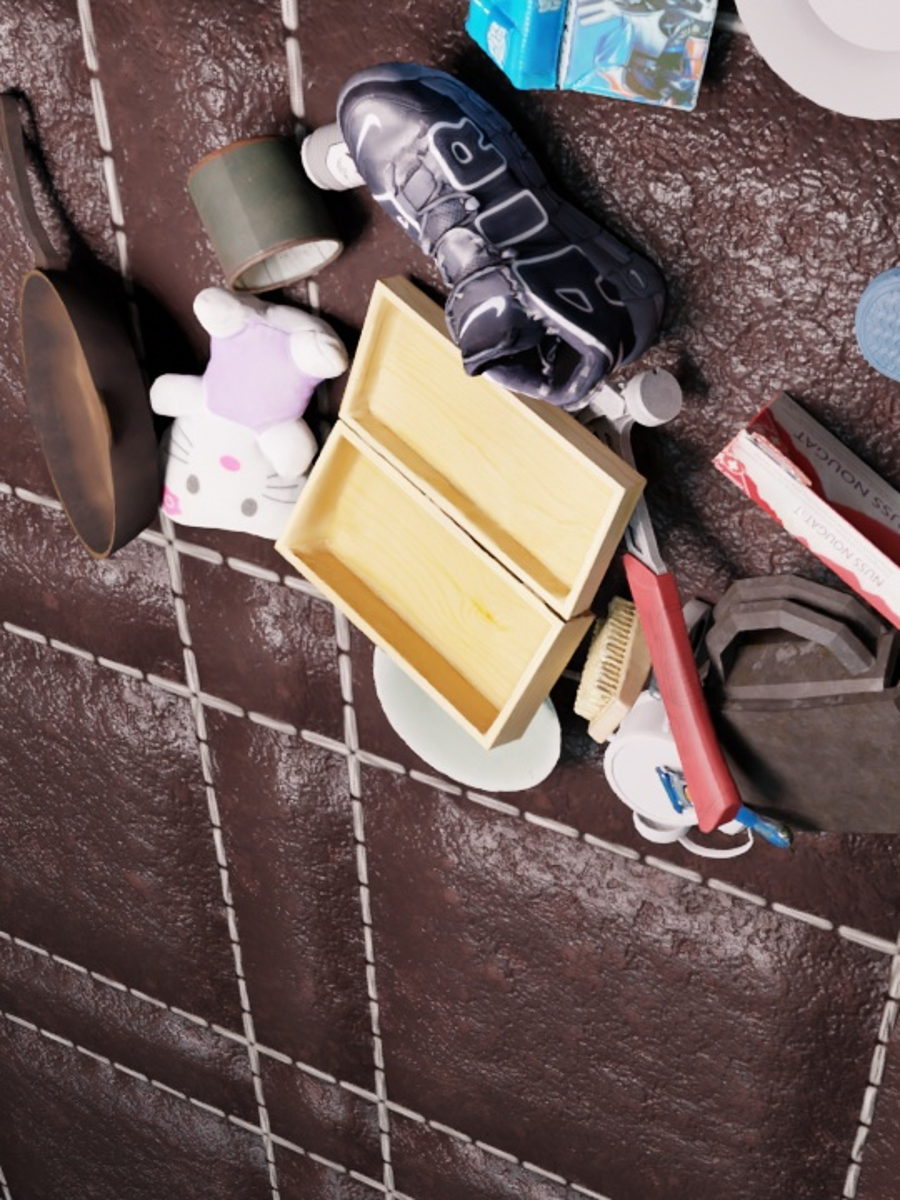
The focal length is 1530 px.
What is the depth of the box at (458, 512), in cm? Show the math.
Opposite edges: (384, 280), (497, 744)
Real size parallel to the image plane ≈ 34.7 cm
Size in the image = √((497 − 384)² + (744 − 280)²) = 478 px
Depth = focal length × real size / size in the image = 1530 × 34.7 / 478 = 111.1 cm
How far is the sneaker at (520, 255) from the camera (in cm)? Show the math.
Opposite edges: (338, 99), (615, 372)
Real size parallel to the image plane ≈ 24.1 cm
Size in the image = √((615 − 338)² + (372 − 99)²) = 389 px
Depth = focal length × real size / size in the image = 1530 × 24.1 / 389 = 94.8 cm
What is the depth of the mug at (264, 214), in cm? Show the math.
Opposite edges: (233, 142), (293, 284)
Real size parallel to the image plane ≈ 10.7 cm
Size in the image = √((293 − 233)² + (284 − 142)²) = 154 px
Depth = focal length × real size / size in the image = 1530 × 10.7 / 154 = 106.3 cm
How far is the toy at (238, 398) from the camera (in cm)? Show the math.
Opposite edges: (274, 303), (197, 526)
Real size parallel to the image plane ≈ 18.2 cm
Size in the image = √((274 − 197)² + (526 − 303)²) = 236 px
Depth = focal length × real size / size in the image = 1530 × 18.2 / 236 = 118.0 cm
